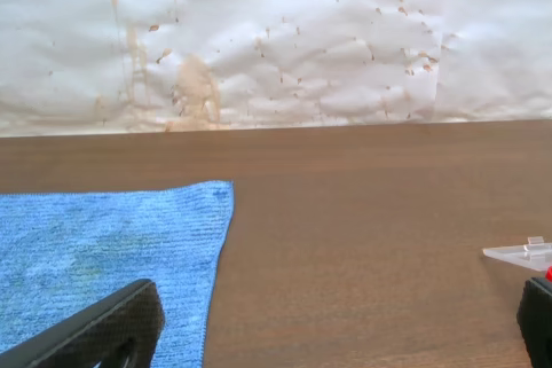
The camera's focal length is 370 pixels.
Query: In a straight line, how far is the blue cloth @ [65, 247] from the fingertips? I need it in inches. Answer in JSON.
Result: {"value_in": 14}
